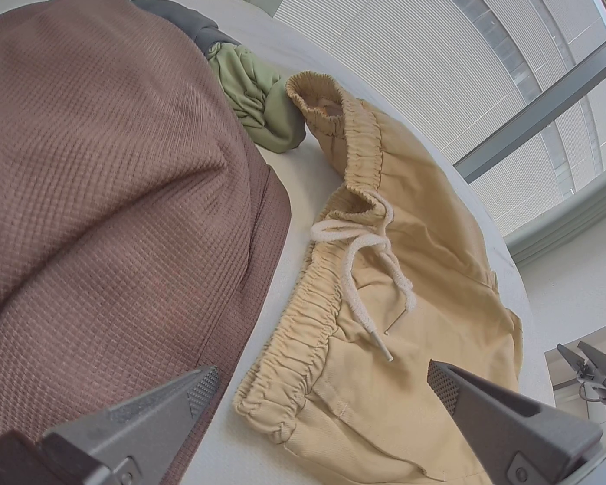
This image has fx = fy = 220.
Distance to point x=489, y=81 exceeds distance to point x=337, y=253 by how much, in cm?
about 66.0 cm

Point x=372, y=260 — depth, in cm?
about 16.2 cm

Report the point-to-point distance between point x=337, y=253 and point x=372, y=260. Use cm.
about 3.4 cm

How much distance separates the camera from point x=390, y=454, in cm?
about 9.3 cm

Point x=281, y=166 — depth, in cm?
about 19.0 cm

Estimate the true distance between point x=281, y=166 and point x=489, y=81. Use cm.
about 141.7 cm

